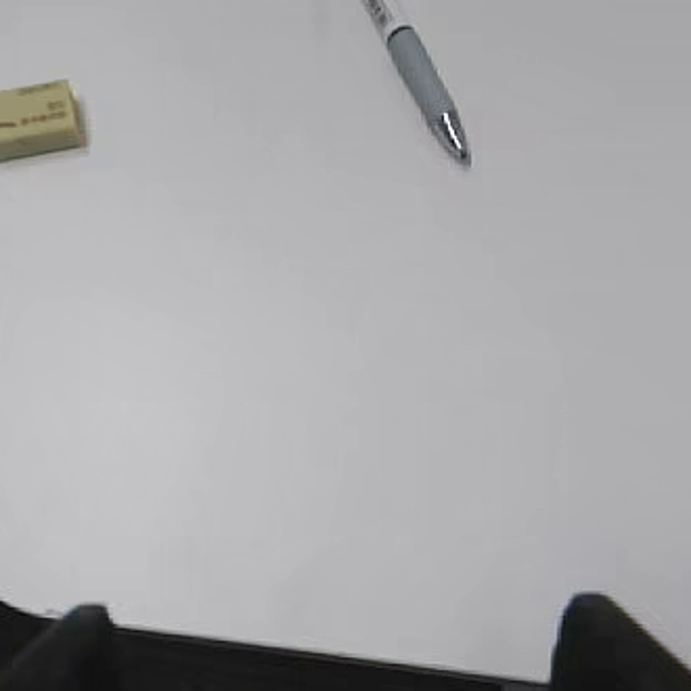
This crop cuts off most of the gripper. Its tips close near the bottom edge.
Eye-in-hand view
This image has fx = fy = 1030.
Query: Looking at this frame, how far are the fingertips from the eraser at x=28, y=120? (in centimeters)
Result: 30.0 centimeters.
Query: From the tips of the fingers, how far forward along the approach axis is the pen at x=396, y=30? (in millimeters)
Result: About 308 millimeters along the axis.
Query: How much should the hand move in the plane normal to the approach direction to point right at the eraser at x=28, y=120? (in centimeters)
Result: Move 10.4 centimeters to the left and 3.3 centimeters up.
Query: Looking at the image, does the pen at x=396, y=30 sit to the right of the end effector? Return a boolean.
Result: true
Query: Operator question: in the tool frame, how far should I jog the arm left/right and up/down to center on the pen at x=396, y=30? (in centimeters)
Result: To center the pen at x=396, y=30 on the tool axis, the gripper moves 2.6 centimeters to the right and 6.1 centimeters up.
